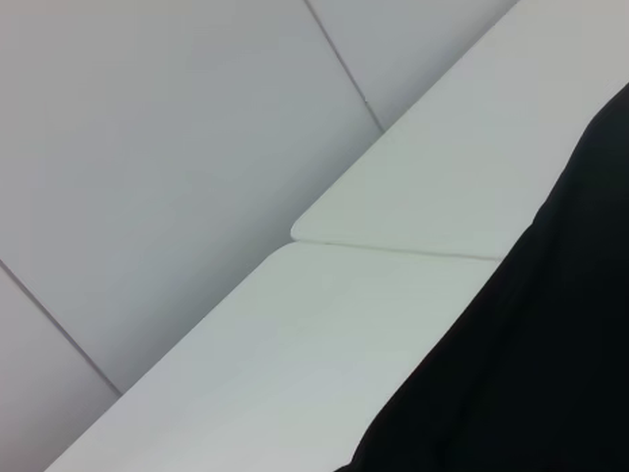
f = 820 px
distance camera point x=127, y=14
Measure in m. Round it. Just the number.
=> 0.74
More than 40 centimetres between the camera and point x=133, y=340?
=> Yes.
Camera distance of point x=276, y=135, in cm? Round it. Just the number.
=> 84
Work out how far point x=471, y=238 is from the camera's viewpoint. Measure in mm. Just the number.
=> 602
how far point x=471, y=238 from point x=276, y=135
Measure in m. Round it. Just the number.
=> 0.30
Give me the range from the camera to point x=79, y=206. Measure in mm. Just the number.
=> 740
